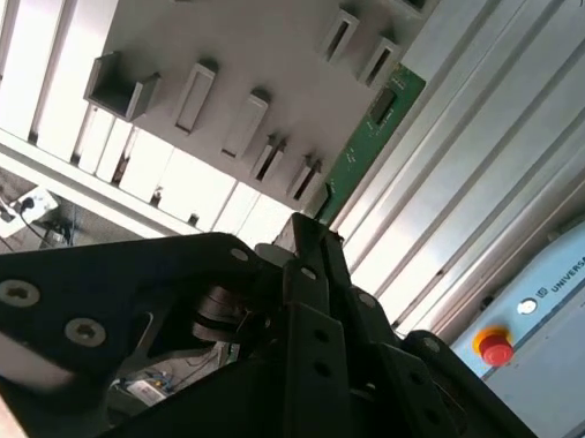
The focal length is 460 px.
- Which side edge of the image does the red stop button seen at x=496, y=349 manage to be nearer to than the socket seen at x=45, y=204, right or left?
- Right.
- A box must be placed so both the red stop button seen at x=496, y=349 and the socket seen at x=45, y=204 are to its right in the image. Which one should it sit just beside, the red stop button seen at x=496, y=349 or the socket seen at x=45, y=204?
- The socket.
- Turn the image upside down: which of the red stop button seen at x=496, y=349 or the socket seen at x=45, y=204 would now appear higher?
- The red stop button.
